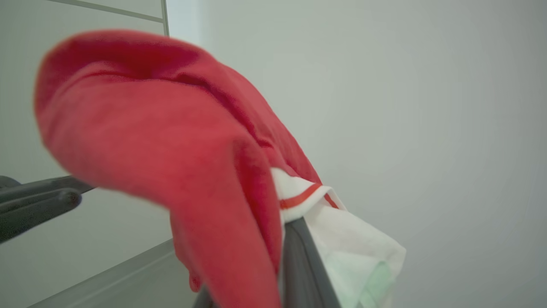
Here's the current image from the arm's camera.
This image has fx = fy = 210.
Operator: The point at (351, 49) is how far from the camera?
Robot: 46 cm
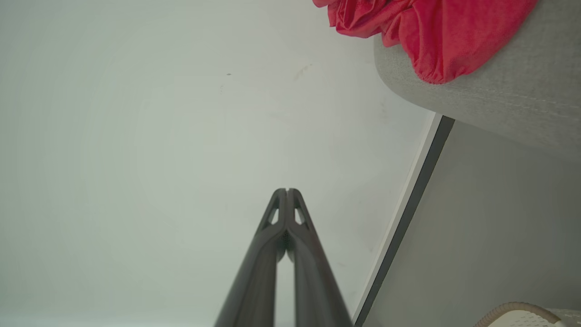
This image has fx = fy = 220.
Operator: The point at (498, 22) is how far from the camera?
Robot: 13 cm
